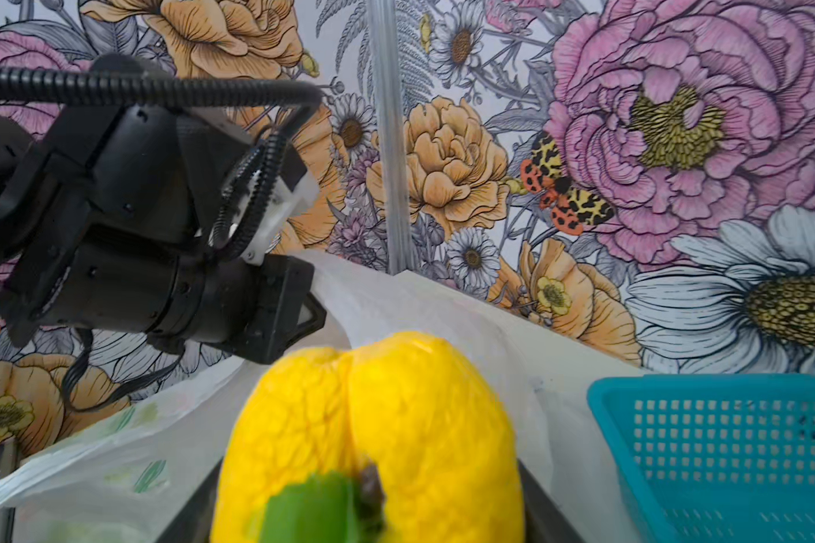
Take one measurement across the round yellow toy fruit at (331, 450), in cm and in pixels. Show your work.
Real size ~ 5.1 cm
Edge pixels: (227, 450), (515, 450)
Apparent size = 515 - 227 = 288 px
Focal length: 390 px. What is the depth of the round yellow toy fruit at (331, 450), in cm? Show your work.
Distance from the camera = focal length * real size / apparent size = 390 * 5.1 / 288 = 6.9 cm
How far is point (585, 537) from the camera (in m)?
0.354
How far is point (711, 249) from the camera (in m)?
0.459
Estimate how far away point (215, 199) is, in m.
0.186
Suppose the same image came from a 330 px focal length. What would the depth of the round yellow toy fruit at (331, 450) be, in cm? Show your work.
Distance from the camera = focal length * real size / apparent size = 330 * 5.1 / 288 = 5.8 cm
